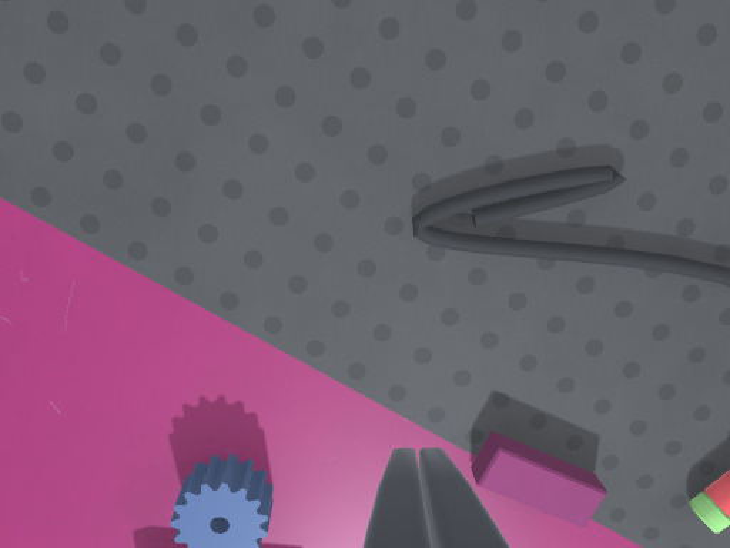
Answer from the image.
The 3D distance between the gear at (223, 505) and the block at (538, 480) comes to 12.4 centimetres.
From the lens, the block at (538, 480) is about 24.9 centimetres away.
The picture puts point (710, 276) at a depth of 23.6 centimetres.
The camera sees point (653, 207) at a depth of 23.4 centimetres.
